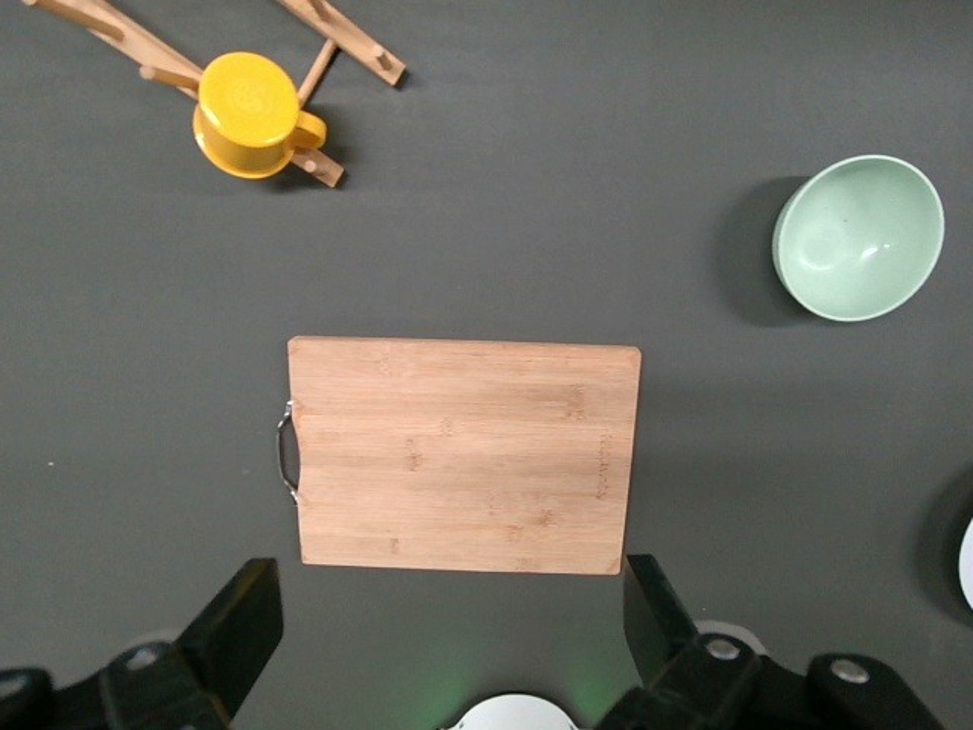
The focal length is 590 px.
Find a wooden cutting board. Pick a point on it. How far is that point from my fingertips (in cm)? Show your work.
Where the fingertips would meet: pixel (454, 594), depth ≈ 16.4 cm
Wooden cutting board: pixel (453, 455), depth ≈ 58.1 cm
Forward = object depth - fingertip depth = 58.1 - 16.4 = 41.7 cm
Right of the fingertips ≈ -2.6 cm
Down from the fingertips ≈ 2.0 cm
Straight-line distance = √(forward² + right² + down²) = √(41.7² + (-2.6)² + 2.0²) = 41.8 cm
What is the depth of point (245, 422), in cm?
58.7
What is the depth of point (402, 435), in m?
0.578
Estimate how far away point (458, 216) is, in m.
0.536
